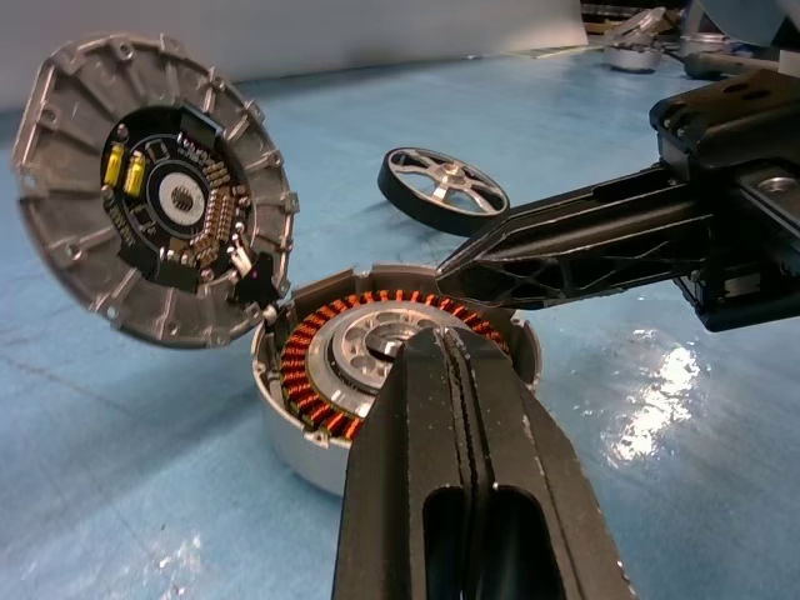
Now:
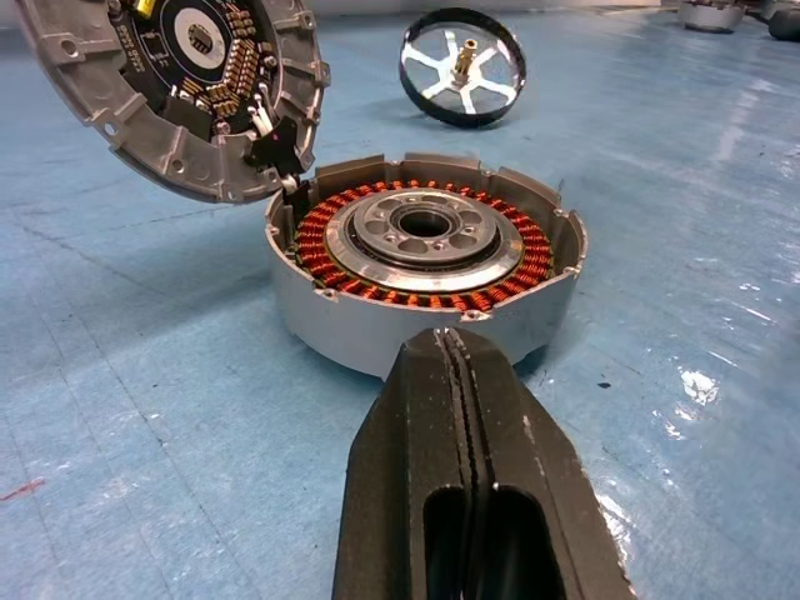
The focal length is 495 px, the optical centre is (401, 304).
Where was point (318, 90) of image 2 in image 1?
[288, 217]
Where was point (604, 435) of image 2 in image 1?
hidden
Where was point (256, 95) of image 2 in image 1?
[234, 236]
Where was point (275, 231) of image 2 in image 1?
[261, 369]
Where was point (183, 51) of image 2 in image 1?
[167, 215]
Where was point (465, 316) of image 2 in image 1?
hidden
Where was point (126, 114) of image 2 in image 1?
[124, 292]
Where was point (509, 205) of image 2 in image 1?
[470, 311]
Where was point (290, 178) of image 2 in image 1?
[270, 308]
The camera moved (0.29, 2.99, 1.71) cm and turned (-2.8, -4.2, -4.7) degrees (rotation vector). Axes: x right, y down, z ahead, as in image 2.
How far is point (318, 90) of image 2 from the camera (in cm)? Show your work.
In image 1: (288, 217)
Lens distortion: small
Without the rotation = (288, 217) rotated by (2.8, 4.2, 4.7) degrees = (333, 186)
Parallax in y = 186 - 90 = 96 px
Pixels from centre = 186 - 304 = -118 px
Depth = (focal length * move down - pixels from centre * move ahead) / parallax = (495 * 2.99 - (-118) * 1.71) / 96 = (1480.05 - (-201.78)) / 96 = 1681.83 / 96 = 17.5 cm
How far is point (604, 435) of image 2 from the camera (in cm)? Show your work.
In image 1: hidden, so can't triangulate
Depth ~ 12.7 cm
